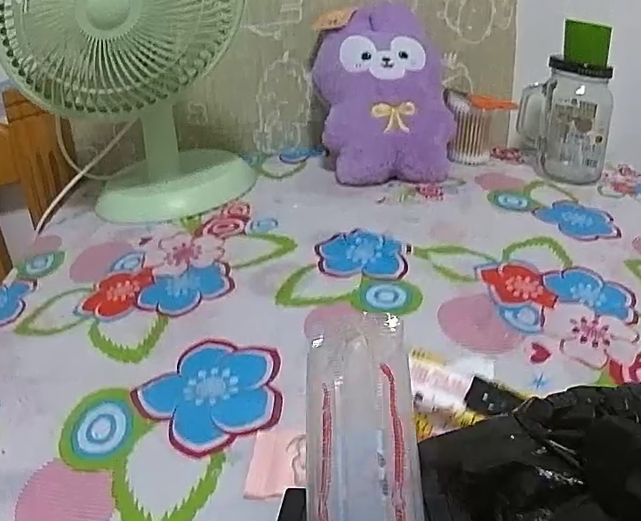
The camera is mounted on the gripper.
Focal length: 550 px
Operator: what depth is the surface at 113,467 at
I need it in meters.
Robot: 0.247 meters
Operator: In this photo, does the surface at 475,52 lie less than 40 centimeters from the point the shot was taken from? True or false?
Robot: false
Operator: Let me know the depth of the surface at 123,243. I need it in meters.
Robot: 0.476 meters
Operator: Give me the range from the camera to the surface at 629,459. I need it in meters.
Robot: 0.088 meters
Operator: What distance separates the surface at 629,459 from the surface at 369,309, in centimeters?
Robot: 27.0 centimeters
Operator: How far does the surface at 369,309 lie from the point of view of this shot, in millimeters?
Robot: 356 millimeters
